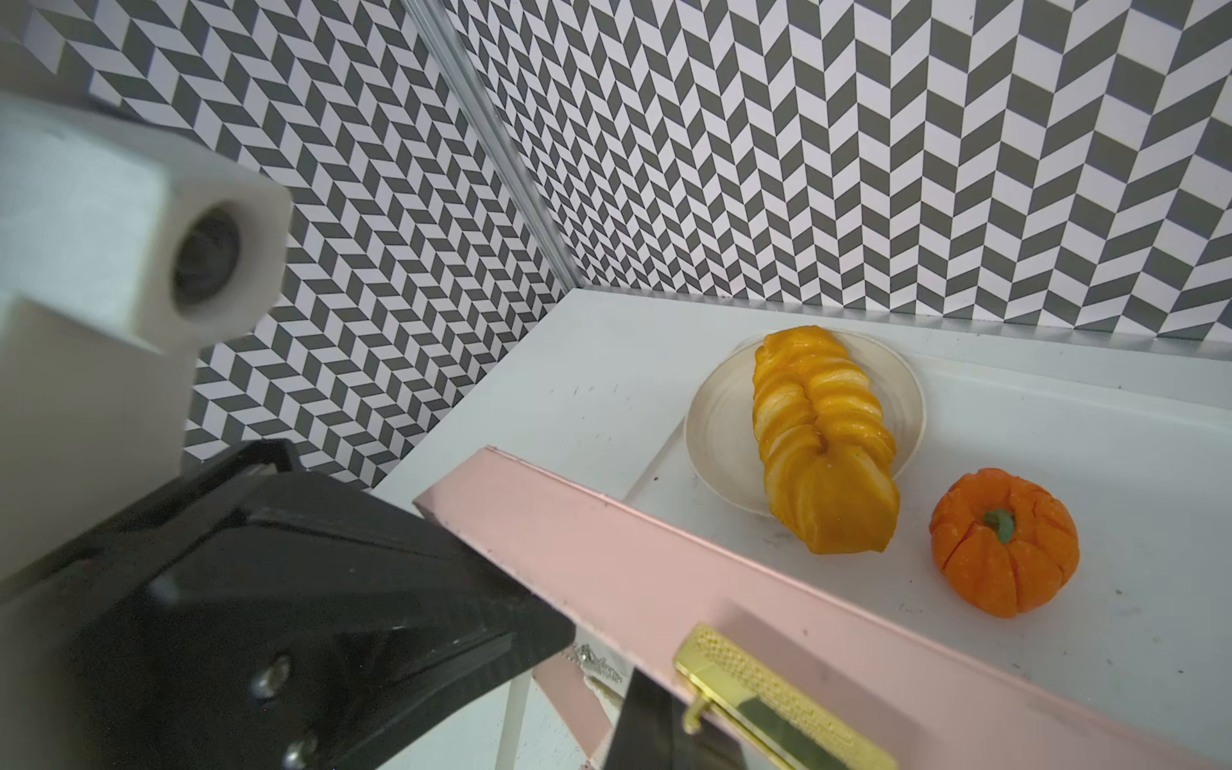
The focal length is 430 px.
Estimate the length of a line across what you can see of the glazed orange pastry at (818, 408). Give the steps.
Real span ≈ 18.9 cm
Edges: (802, 326), (848, 552)
Span in pixels = √((848 − 802)² + (552 − 326)²) = 231 px
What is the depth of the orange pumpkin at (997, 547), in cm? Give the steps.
Real span ≈ 7.5 cm
Edges: (958, 593), (1046, 491)
Span in pixels = √((1046 − 958)² + (593 − 491)²) = 135 px
Distance from the camera = focal length × real span ÷ span in pixels = 430 × 7.5 ÷ 135 = 23.9 cm
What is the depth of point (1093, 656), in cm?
22.6
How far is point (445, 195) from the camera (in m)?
0.602
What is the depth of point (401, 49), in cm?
52.2
